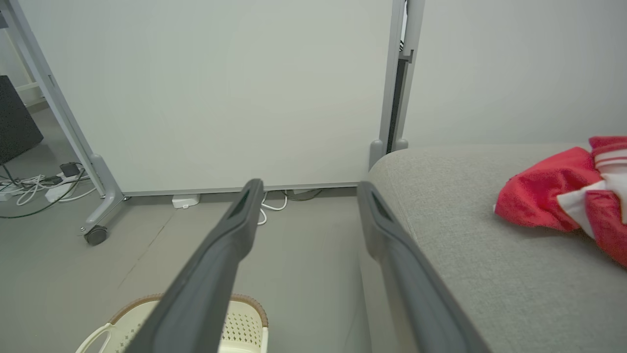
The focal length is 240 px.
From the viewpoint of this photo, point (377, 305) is 0.34 m away.
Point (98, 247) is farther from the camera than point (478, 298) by 0.53 m.
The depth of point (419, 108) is 0.70 m.
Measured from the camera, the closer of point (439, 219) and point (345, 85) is point (439, 219).
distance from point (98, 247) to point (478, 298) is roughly 1.00 m
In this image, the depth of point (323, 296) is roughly 0.58 m.
